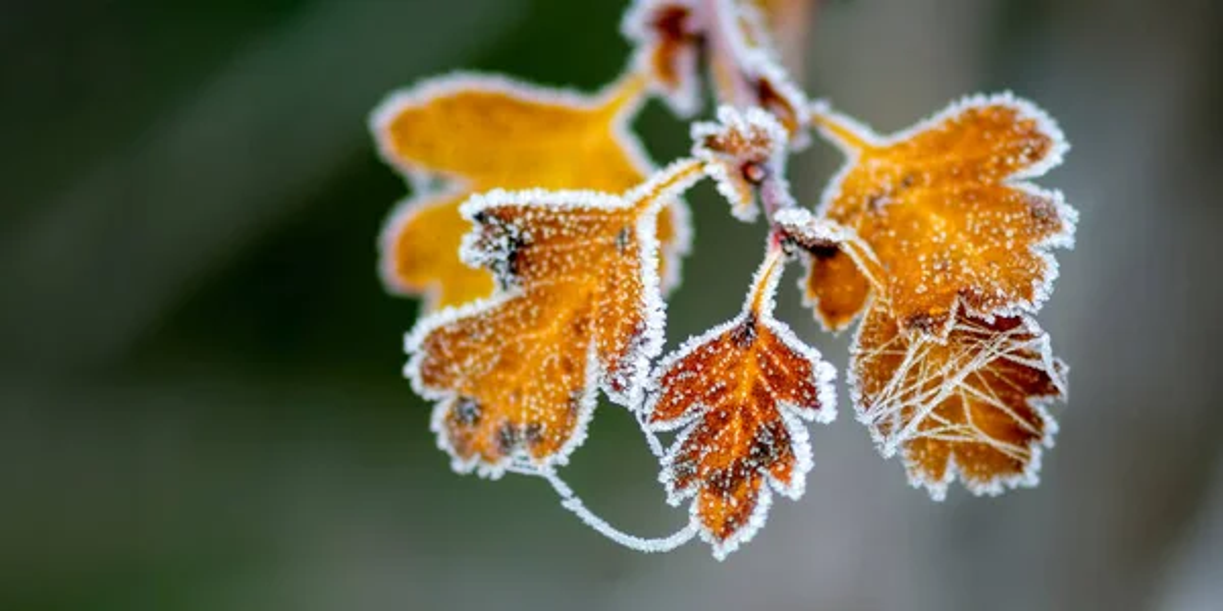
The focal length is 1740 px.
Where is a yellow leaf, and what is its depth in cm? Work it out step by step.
Position in the image: (946, 214)
Opposite edges: (810, 278), (1065, 149)
Span in the image = sqrt((1065 - 810)**2 + (278 - 149)**2) = 286 px
Physical span ~ 2.7 cm
Distance = focal length * physical span / span in the image = 1740 * 2.7 / 286 = 16.4 cm
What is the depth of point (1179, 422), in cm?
24.5
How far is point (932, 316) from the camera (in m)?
0.155
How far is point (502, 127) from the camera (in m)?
0.201
